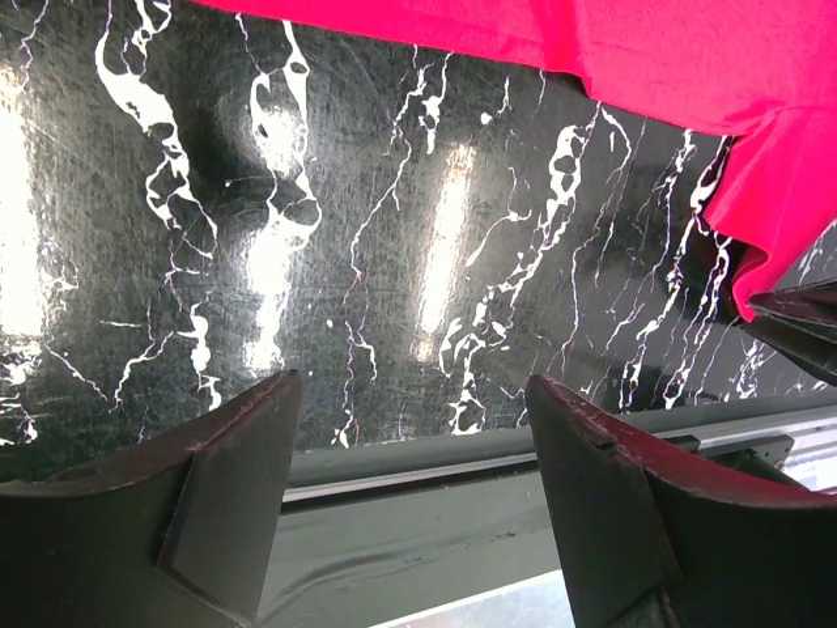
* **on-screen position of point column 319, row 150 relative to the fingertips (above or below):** above
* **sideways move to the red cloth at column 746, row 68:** right by 20.8 cm
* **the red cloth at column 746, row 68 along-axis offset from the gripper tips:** 24.9 cm
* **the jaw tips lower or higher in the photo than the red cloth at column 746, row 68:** lower
